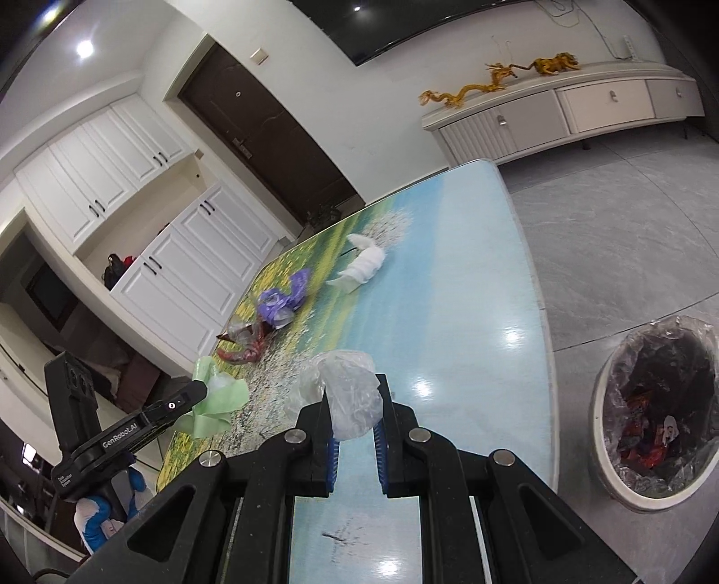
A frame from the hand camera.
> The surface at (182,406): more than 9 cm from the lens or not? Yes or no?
Yes.
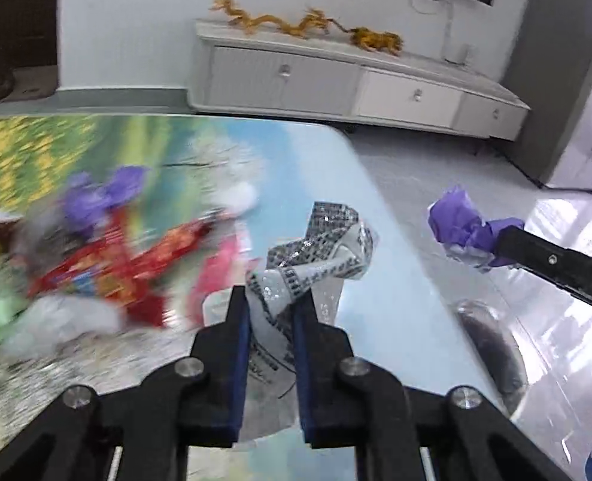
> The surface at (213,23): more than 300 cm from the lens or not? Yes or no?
No.
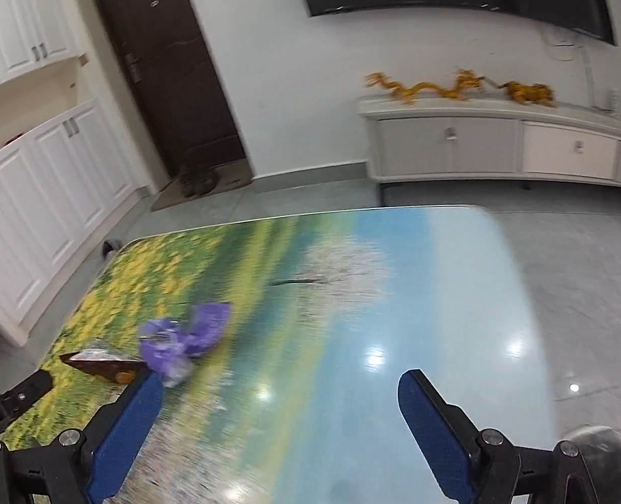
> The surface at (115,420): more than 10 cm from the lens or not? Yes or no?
No.
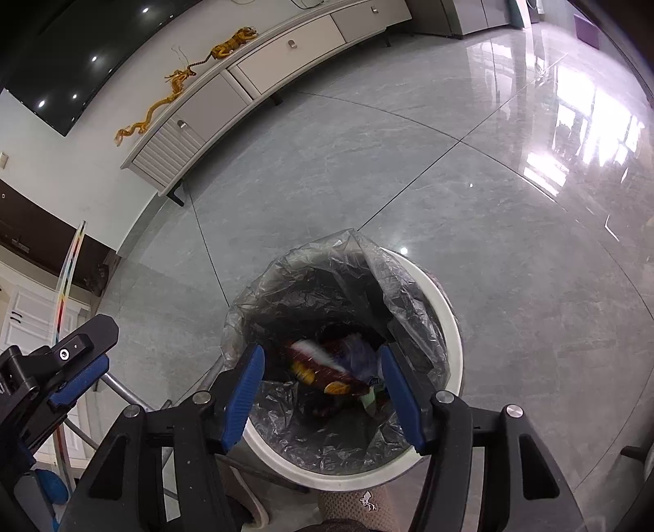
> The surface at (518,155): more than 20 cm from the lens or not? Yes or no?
Yes.
